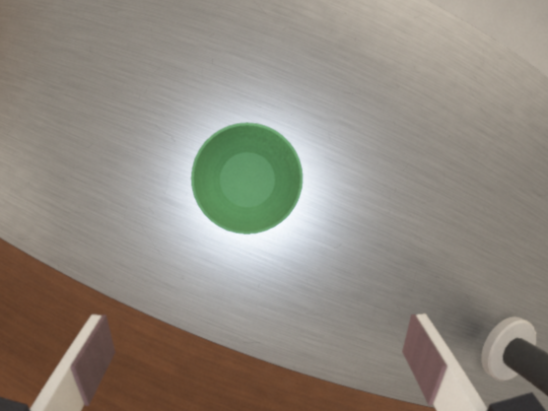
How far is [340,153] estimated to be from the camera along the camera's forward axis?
401 millimetres

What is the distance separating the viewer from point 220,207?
1.251 ft

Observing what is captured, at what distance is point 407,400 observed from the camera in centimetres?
41.3

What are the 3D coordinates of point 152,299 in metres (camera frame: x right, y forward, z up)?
(-0.138, 0.393, -0.107)

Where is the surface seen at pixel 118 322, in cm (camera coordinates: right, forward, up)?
(-45.7, 98.4, -35.0)

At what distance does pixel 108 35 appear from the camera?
38.3 cm

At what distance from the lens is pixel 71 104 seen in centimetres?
38.2

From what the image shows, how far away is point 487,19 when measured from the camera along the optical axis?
1321 millimetres

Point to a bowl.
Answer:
[246, 178]

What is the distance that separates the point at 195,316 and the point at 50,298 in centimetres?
77.4

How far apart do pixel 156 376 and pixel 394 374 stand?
62.3cm

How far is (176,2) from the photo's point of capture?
1.269 ft

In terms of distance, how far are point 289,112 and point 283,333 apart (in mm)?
248

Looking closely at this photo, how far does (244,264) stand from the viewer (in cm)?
39.8

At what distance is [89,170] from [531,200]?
0.568m
